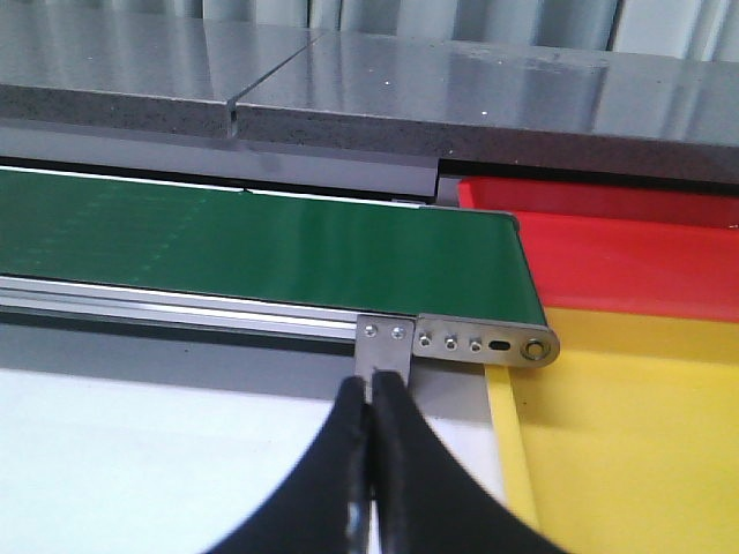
[request] Which is the closer of the two, the spot at pixel (328,231) or the spot at pixel (573,124)? Use a full sentence.
[reply] Weighing the spot at pixel (328,231) against the spot at pixel (573,124) for camera distance, the nearer is the spot at pixel (328,231).
[request] quick q: the spot at pixel (426,412) under 200 millimetres from the cam? Yes or no?
[reply] no
[request] From where this photo was taken, how far away is the spot at pixel (622,417)? Use a full sentence.
[reply] The distance from the camera to the spot at pixel (622,417) is 352 millimetres.
[request] depth from camera for the spot at pixel (298,276)
Use a full sentence.
[reply] The spot at pixel (298,276) appears at a camera distance of 351 millimetres.
[request] Compute the depth of the spot at pixel (431,435) in camera coordinates. Use a full sentence.
[reply] The estimated depth of the spot at pixel (431,435) from the camera is 88 millimetres.
